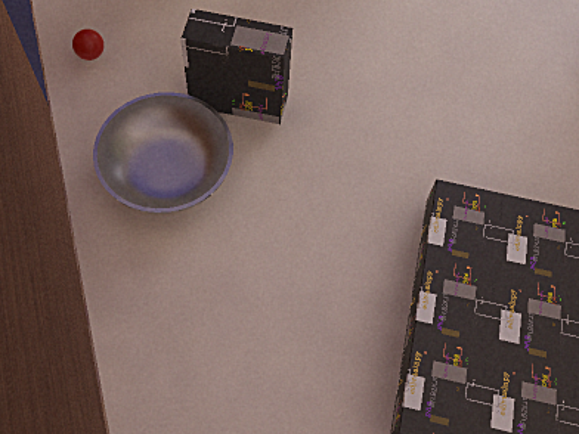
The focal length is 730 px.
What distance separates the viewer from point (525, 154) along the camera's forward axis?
1.912ft

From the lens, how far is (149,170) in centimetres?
55.7

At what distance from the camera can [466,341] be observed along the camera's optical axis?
0.479 metres

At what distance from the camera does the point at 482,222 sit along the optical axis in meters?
0.516

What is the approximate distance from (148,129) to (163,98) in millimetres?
27

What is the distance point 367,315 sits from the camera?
520 mm

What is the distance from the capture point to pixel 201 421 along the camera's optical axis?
0.484 meters

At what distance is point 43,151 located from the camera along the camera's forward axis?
108.1cm

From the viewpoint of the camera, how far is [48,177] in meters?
1.062

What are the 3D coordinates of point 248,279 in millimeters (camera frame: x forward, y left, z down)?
(527, 29, 45)

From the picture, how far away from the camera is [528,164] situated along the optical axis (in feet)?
1.899

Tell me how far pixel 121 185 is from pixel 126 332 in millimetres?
111

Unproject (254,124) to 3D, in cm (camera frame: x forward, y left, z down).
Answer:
(58.4, 2.8, -7.4)

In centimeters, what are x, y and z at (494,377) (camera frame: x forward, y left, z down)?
(47.0, -12.9, 10.1)

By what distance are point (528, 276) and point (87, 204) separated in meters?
0.319
